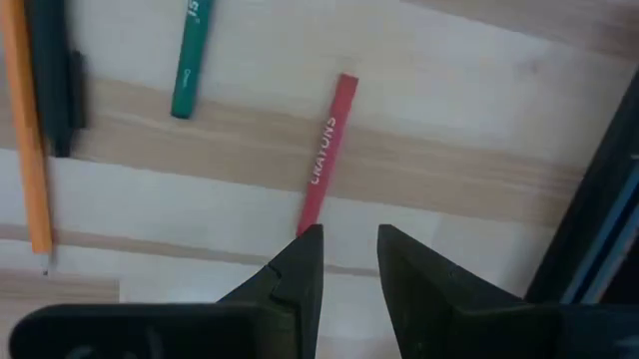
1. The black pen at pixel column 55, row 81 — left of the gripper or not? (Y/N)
Y
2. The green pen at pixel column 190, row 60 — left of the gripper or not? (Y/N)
Y
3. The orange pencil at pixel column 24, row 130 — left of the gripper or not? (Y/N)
Y
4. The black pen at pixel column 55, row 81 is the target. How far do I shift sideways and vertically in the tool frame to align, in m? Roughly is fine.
Move the gripper 0.11 meters left and 0.05 meters up.
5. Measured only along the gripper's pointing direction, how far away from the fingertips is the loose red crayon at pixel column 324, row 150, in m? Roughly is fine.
0.05 meters or so.
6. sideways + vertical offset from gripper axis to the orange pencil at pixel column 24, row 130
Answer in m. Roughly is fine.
Go 0.13 meters left and 0.03 meters up.
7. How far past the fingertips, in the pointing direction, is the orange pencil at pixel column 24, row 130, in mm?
I'd say 31 millimeters.
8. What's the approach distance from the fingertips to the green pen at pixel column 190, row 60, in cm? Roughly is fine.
Looks like 4 centimeters.
